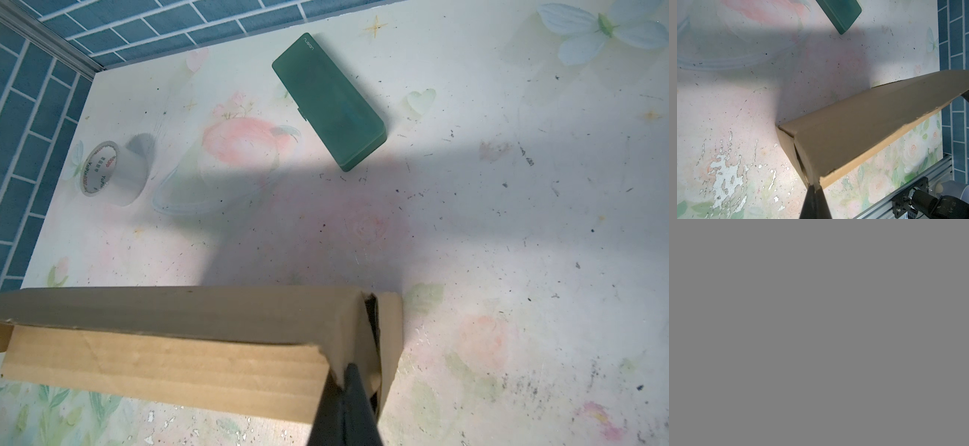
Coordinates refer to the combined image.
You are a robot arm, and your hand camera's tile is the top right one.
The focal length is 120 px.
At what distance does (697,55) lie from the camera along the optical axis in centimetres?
19.7

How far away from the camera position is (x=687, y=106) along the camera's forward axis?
187mm

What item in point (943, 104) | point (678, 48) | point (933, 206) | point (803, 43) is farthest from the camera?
point (933, 206)

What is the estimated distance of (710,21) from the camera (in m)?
0.208

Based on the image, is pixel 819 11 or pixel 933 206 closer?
pixel 819 11

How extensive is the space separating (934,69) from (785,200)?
684 millimetres

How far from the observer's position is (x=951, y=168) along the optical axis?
0.616 m

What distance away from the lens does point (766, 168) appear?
23.9 centimetres

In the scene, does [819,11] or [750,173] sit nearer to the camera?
[750,173]

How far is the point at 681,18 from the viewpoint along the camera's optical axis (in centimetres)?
19.0

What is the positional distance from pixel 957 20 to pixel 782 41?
71.2cm

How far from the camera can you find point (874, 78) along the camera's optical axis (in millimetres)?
384

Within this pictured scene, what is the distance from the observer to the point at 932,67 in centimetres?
53.5

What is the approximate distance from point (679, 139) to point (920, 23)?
28.96 inches

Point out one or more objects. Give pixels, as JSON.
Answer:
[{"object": "box", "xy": [861, 132]}]

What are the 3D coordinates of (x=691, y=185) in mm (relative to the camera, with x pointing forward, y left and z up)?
(184, 225, -120)

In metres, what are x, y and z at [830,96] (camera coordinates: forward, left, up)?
(0.313, -0.016, 0.027)

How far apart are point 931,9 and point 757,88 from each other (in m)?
0.679
